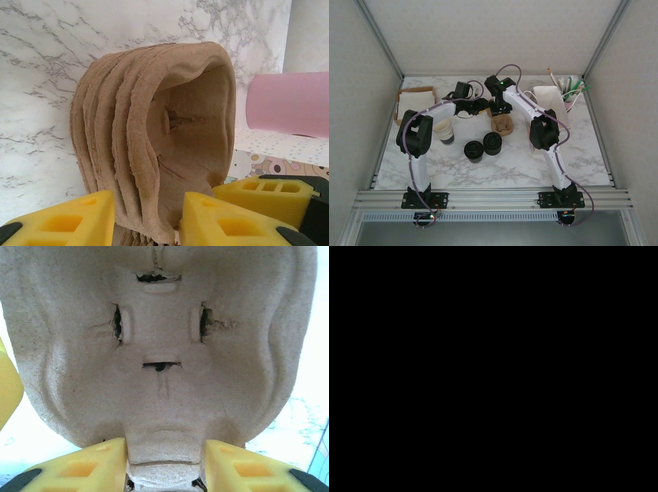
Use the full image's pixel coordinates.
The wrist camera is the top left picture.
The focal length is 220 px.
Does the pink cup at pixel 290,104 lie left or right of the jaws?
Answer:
right
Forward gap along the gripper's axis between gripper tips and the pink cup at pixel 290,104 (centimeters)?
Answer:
26.4 cm
